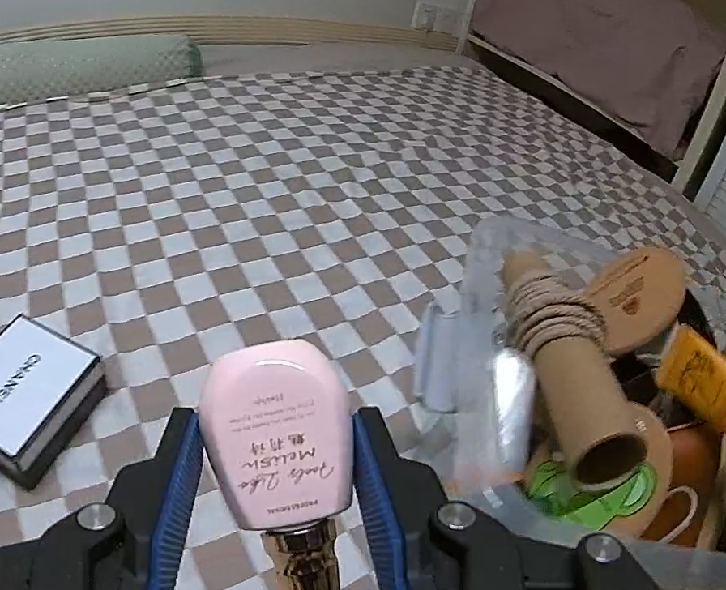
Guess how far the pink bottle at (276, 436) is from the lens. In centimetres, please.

10.3 cm.

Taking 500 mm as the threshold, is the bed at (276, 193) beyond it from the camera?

Yes.

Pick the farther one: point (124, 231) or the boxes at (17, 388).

Point (124, 231).

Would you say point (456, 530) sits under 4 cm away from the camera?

No.

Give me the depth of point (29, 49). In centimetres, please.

70.1 cm.

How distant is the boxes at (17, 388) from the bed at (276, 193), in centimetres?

44.0 cm.

